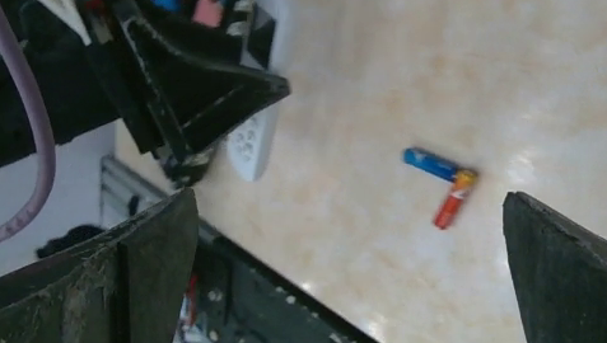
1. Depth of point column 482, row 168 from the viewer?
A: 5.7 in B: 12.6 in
B
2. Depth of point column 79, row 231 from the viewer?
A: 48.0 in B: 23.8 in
B
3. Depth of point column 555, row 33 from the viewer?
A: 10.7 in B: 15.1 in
A
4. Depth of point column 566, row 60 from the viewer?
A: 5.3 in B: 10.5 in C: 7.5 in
B
